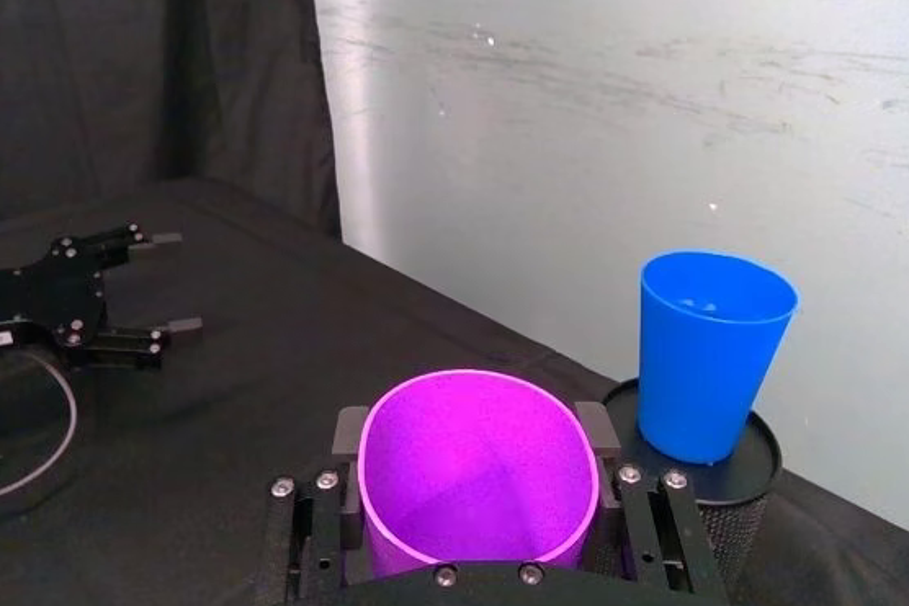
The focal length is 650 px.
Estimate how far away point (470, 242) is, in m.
0.992
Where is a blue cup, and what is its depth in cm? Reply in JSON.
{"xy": [703, 291], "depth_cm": 30.9}
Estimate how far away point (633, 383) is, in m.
0.340
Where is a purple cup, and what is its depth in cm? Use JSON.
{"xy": [478, 464], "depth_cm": 16.8}
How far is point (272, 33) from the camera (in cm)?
93.2
